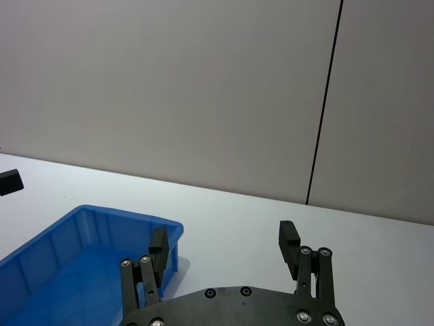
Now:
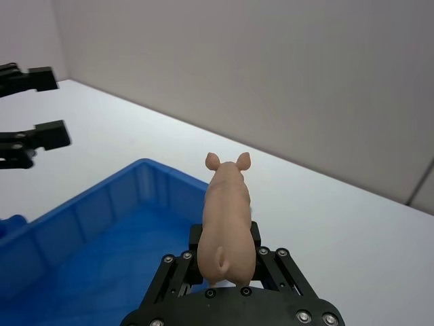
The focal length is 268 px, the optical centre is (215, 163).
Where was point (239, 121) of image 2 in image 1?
[164, 164]
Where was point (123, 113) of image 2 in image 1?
[50, 174]
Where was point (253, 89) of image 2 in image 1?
[171, 135]
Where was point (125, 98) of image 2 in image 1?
[49, 160]
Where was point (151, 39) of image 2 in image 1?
[72, 103]
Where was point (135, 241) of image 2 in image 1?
[84, 282]
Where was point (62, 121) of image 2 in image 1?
[16, 170]
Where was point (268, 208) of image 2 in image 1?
[201, 229]
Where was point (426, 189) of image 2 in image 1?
[314, 188]
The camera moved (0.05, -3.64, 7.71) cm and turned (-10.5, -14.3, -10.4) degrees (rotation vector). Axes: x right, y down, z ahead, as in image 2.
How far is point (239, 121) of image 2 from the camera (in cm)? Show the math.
Match in image 1: (164, 164)
Lens distortion: small
With the camera's turn undone = (164, 164) rotated by (10.5, 14.3, 10.4) degrees = (236, 112)
Shift in y = 112 − 121 = -9 px, too small to triangulate
Depth ≈ 56.2 cm
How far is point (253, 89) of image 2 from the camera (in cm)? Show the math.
Match in image 1: (171, 135)
Lens distortion: small
With the camera's turn undone = (171, 135) rotated by (10.5, 14.3, 10.4) degrees = (248, 83)
Shift in y = 83 − 89 = -6 px, too small to triangulate
Depth ≈ 51.3 cm
